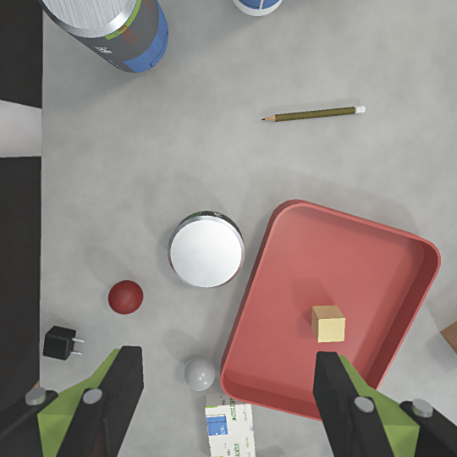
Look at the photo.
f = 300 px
**I'm trying to aim at the can at 115,29 — tell me the sideways and up/down shift.**
Shift 8.2 centimetres to the left and 16.0 centimetres up.

**Robot, how far forward along the tool axis is the can at 115,29 from your fingertips?**
14.7 centimetres in the pointing direction.

**Up or down relative to the camera picture to get the arm pointing at the pencil?**
Direction: up.

